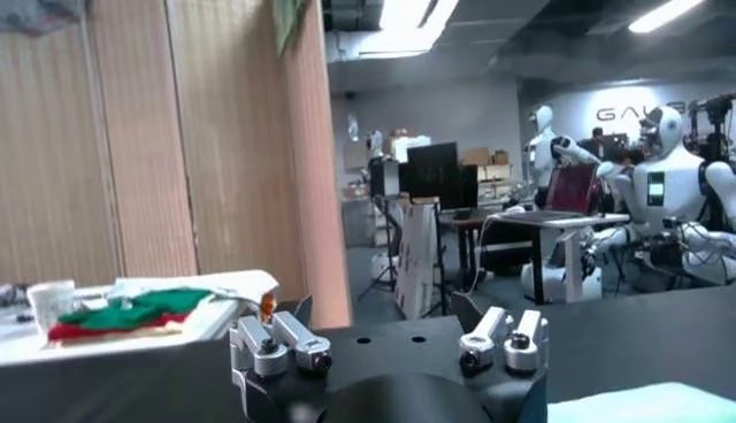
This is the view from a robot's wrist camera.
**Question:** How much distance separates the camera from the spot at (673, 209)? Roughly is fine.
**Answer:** About 67 inches

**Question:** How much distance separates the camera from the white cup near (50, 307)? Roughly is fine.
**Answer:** About 29 inches

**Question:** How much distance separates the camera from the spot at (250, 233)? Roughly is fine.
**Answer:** About 72 inches

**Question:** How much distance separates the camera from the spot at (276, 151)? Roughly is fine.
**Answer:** About 74 inches

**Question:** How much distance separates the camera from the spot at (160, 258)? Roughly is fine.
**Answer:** About 70 inches

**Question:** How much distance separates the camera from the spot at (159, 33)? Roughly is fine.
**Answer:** About 63 inches

